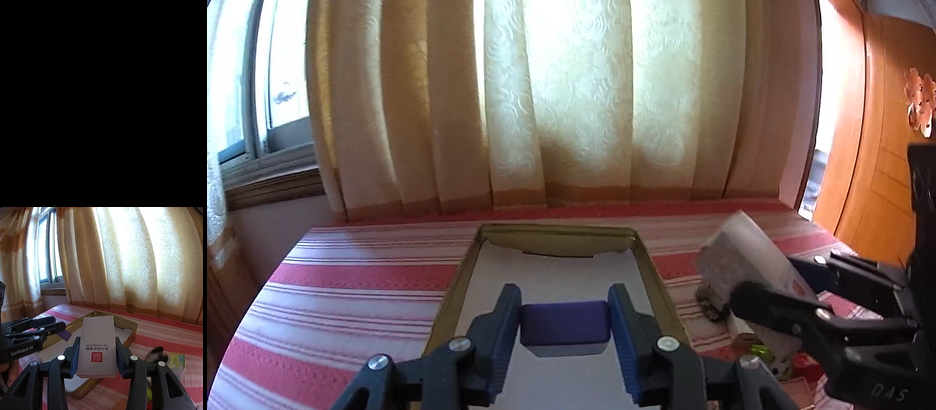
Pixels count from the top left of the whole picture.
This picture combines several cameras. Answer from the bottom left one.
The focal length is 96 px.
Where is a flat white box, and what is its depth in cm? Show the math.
Pixel: (98, 336)
Opposite edges: (79, 348), (115, 346)
Span in pixels = sqrt((115 - 79)^2 + (348 - 346)^2) = 36 px
Physical span ≈ 3.9 cm
Depth = focal length * physical span / span in pixels = 96 * 3.9 / 36 = 10.4 cm
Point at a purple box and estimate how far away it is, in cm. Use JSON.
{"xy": [66, 335], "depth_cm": 18.2}
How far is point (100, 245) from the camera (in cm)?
37.9
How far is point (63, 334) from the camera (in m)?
0.177
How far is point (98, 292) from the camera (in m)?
0.517
